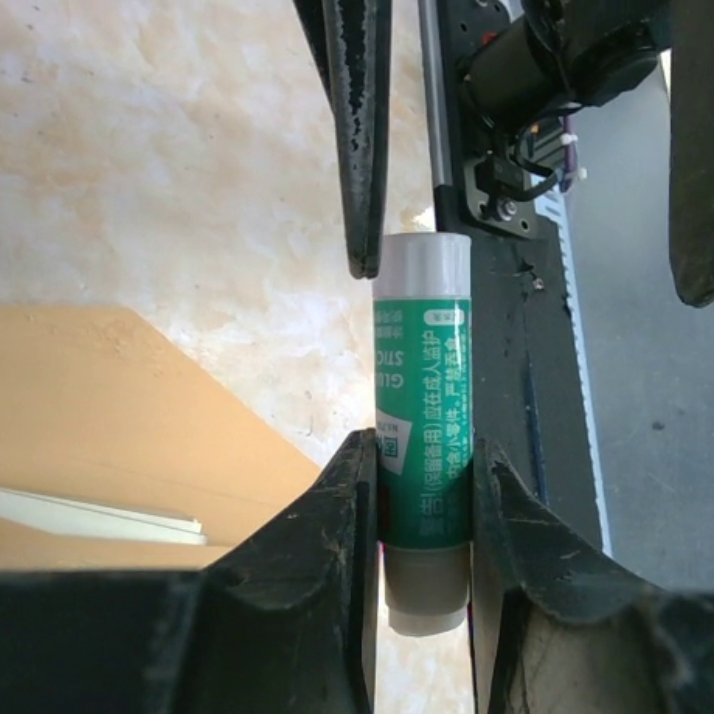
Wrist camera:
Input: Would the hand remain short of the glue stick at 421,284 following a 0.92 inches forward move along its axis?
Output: Nope
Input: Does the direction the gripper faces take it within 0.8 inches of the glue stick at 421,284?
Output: Nope
